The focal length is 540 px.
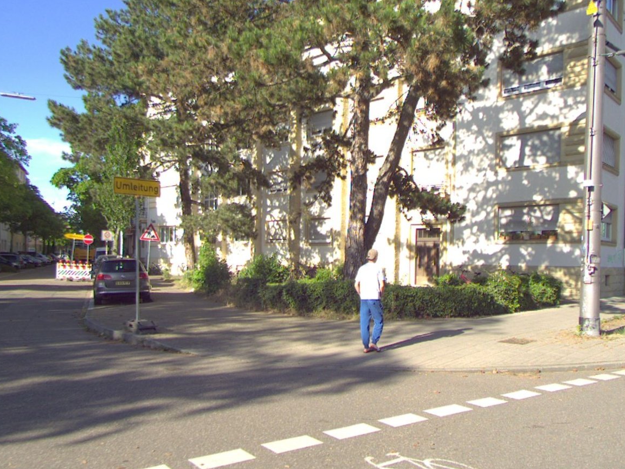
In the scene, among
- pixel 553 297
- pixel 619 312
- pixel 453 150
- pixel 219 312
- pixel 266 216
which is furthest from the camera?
pixel 266 216

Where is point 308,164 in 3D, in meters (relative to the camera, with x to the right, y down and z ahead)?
(-0.18, -2.34, 18.73)

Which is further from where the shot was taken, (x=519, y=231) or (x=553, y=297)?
(x=519, y=231)

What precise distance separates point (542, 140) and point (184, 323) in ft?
61.5

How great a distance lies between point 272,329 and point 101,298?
9.60 meters

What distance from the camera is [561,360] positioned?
8528 mm

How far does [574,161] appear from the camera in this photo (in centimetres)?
2273

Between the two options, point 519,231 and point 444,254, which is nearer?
point 519,231

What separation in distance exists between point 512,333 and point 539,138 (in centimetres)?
1521

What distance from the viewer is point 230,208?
29461 mm

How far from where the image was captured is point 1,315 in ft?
42.2

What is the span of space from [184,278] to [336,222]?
952 centimetres

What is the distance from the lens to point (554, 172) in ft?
76.3

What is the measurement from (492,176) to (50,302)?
62.5 feet

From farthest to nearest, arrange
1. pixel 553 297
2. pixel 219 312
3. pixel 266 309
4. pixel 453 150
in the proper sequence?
1. pixel 453 150
2. pixel 553 297
3. pixel 266 309
4. pixel 219 312

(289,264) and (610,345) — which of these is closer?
(610,345)

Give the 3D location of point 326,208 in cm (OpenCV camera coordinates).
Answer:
(80, -146, 3218)

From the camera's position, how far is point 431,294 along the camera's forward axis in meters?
13.6

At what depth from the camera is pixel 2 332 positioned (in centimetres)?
1004

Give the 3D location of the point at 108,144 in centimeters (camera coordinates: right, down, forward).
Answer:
(-865, -364, 2260)

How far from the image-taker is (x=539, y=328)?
12.1 metres

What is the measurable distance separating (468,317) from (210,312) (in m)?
6.44

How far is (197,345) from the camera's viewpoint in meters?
9.25
